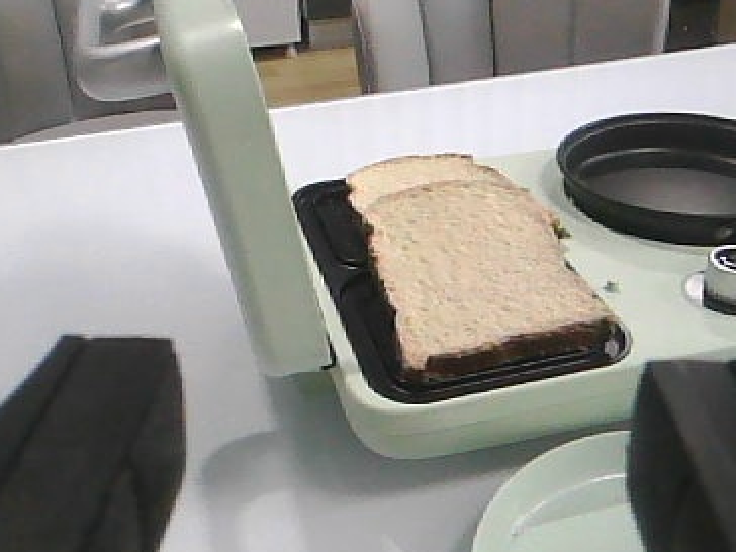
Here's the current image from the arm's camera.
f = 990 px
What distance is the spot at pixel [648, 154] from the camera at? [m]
0.692 m

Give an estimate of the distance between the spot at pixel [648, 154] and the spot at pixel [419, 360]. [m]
0.309 m

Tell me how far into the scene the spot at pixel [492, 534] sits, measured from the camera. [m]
0.446 m

